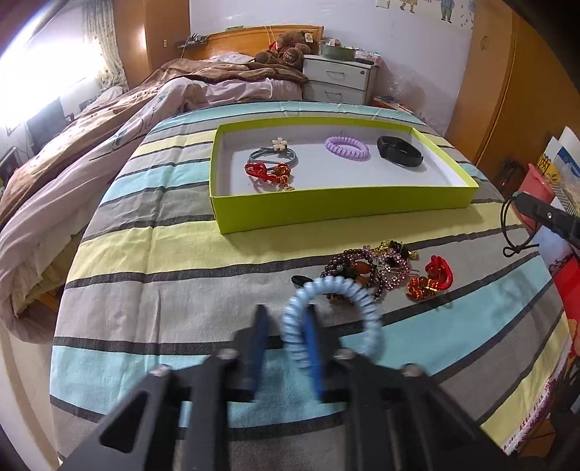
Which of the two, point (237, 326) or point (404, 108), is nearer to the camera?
point (237, 326)

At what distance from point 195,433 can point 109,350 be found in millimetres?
110

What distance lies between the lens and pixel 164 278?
0.14 metres

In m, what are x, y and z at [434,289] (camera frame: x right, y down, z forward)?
(0.097, 0.024, 0.123)

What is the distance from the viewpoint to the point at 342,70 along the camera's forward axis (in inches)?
35.11

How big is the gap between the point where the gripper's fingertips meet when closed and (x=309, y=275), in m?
0.03

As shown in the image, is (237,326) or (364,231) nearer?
(237,326)

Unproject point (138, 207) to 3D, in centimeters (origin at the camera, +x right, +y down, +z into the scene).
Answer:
(-14.1, -4.3, 17.3)

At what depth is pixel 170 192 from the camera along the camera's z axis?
19.0 cm

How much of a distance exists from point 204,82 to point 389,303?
1.04 metres

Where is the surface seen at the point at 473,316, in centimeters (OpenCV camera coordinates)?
(14.4, 4.9, 12.3)

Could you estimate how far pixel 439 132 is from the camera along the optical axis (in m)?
1.20

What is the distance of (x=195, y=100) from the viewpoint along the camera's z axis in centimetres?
63.2

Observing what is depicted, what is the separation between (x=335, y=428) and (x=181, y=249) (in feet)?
0.50

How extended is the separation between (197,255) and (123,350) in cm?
8.5

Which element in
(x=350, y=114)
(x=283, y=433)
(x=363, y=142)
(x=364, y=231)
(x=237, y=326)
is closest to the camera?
(x=283, y=433)

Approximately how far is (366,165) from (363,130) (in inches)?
3.01

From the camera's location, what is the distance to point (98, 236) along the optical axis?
152mm

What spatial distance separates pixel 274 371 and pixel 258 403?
0.066 ft

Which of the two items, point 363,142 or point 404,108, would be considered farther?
point 404,108

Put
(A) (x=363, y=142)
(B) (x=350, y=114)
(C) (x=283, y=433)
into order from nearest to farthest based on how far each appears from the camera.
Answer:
(C) (x=283, y=433), (A) (x=363, y=142), (B) (x=350, y=114)

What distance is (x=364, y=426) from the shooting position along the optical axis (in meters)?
0.04

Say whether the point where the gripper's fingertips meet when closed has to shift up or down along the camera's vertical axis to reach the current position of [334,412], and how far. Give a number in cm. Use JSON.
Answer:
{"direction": "down", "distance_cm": 4.8}

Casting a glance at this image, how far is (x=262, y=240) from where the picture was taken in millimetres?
160

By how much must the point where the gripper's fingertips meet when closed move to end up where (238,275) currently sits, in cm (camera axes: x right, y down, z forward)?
(-3.2, -2.0, 1.2)

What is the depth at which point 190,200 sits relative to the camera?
0.18m

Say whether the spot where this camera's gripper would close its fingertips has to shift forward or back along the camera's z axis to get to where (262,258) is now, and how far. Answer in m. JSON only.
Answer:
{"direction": "forward", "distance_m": 0.021}
